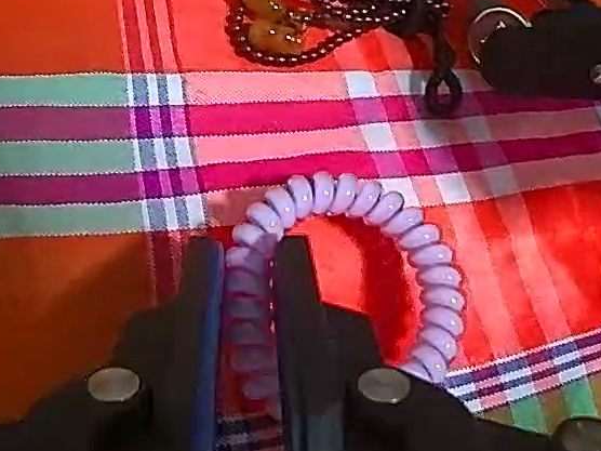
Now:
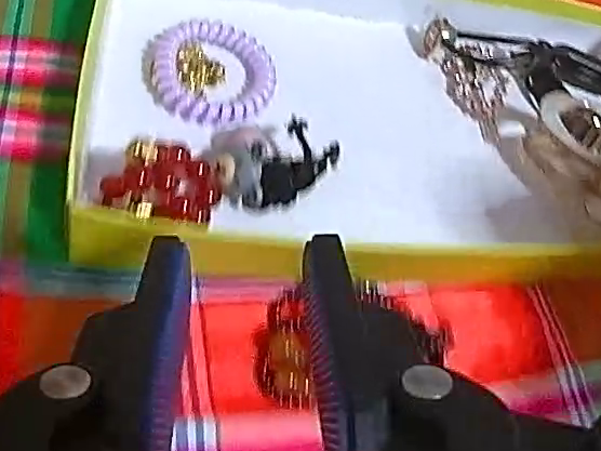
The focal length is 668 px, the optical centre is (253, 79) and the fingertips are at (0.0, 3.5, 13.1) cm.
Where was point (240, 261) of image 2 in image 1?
out of view
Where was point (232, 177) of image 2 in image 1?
out of view
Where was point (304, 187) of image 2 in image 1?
out of view
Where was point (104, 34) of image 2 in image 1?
out of view
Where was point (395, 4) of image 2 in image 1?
out of view
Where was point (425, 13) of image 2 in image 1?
out of view
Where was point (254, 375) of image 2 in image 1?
[226, 33]
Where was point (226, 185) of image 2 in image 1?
out of view
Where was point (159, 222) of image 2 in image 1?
out of view
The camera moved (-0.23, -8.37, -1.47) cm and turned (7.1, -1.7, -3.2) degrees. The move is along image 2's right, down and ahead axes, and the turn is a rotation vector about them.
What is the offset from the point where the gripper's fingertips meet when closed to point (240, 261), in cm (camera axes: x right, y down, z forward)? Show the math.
In image 1: out of view, so can't triangulate
Depth ≈ 20.6 cm
Right of the camera = (x - centre x) · depth / focal length = (240 - 253) · 20.6 / 668 = -0.4 cm
Down from the camera = (y - centre y) · depth / focal length = (261 - 79) · 20.6 / 668 = 5.6 cm
From the fingertips = (right, down, depth) - fingertips = (-0.4, 5.6, 20.6) - (0.0, 3.5, 13.1) = (-0.4, 2.1, 7.5) cm
Between the fingers? no
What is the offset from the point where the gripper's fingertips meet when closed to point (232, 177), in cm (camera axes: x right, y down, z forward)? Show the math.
In image 1: out of view, so can't triangulate
Depth ≈ 22.8 cm
Right of the camera = (x - centre x) · depth / focal length = (232 - 253) · 22.8 / 668 = -0.7 cm
Down from the camera = (y - centre y) · depth / focal length = (177 - 79) · 22.8 / 668 = 3.3 cm
From the fingertips = (right, down, depth) - fingertips = (-0.7, 3.3, 22.8) - (0.0, 3.5, 13.1) = (-0.7, -0.2, 9.7) cm
Between the fingers? no
